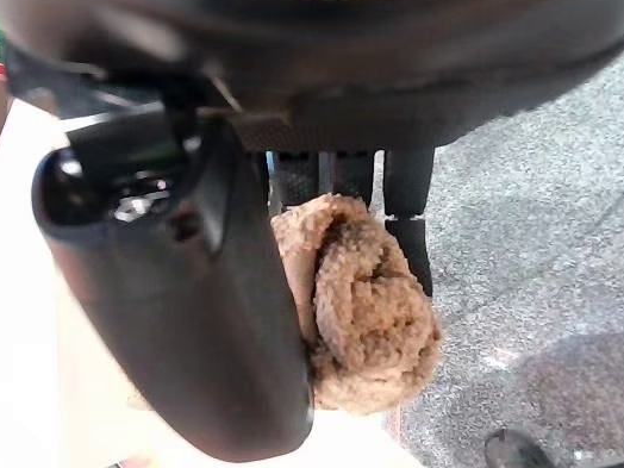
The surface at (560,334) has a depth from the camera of 42.9 cm.
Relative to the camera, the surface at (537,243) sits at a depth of 44.6 cm.
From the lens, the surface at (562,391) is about 42.3 cm away.
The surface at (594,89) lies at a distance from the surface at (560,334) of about 28.9 cm.
